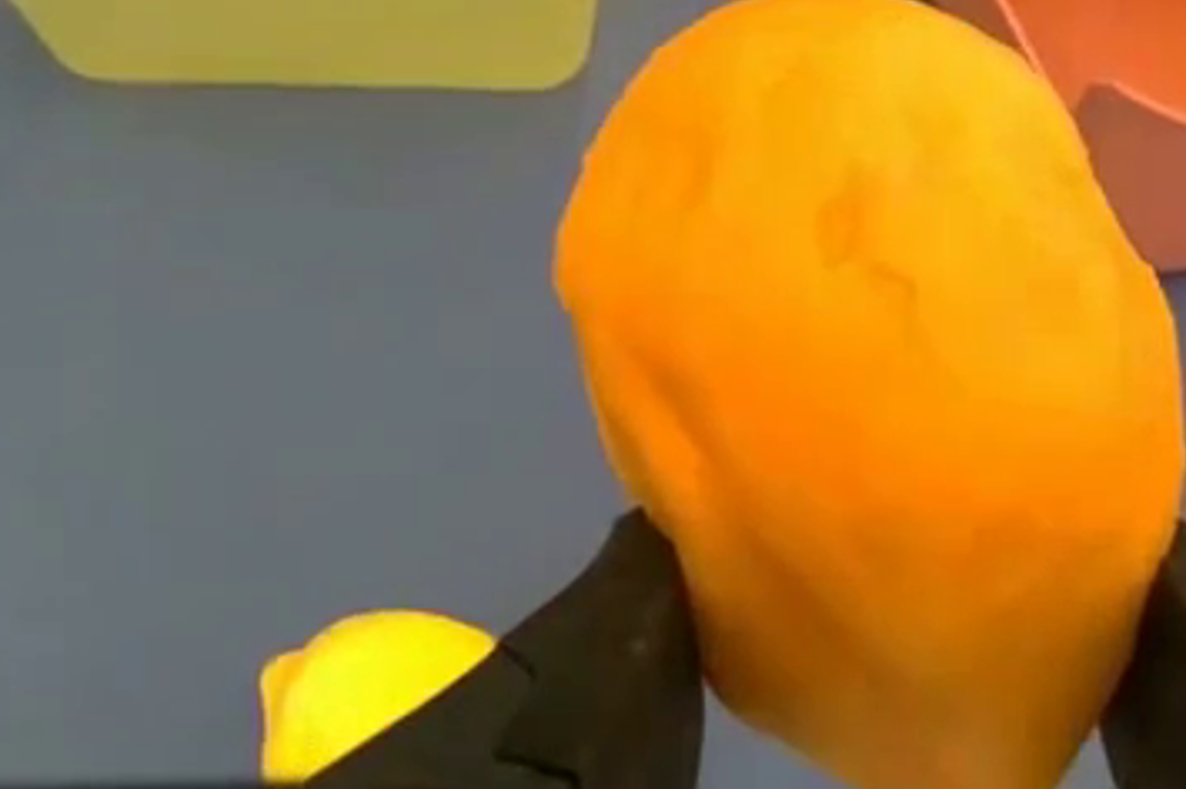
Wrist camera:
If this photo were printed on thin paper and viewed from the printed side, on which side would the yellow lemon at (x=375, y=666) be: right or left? Left.
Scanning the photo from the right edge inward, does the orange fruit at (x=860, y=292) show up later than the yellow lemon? No.
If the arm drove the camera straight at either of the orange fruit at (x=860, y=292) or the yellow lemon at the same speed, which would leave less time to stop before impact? The orange fruit.
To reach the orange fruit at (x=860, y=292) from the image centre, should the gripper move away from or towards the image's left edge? Away from.
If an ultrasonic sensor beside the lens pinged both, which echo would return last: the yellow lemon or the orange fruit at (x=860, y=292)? The yellow lemon.
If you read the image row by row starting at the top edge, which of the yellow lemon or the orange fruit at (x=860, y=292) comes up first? The orange fruit.
